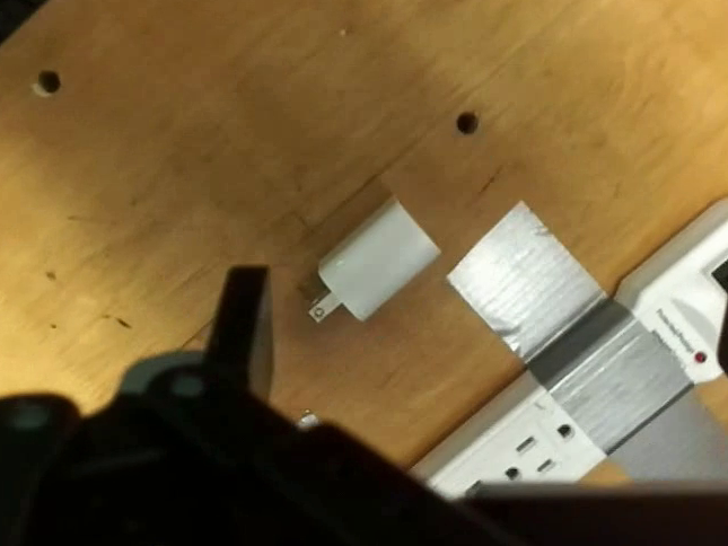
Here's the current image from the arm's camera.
depth to the spot at pixel <339, 150> ... 35 cm.
the spot at pixel <120, 284> depth (from camera) ... 36 cm.
est. distance the spot at pixel <638, 291> to the spot at pixel <432, 239> ... 9 cm.
the spot at pixel <198, 149> distance to camera ... 35 cm.
distance between the spot at pixel <339, 150> and the spot at pixel <643, 394> ... 16 cm.
measured depth of the spot at pixel <643, 394> ... 34 cm.
the spot at pixel <638, 291> depth value ... 34 cm.
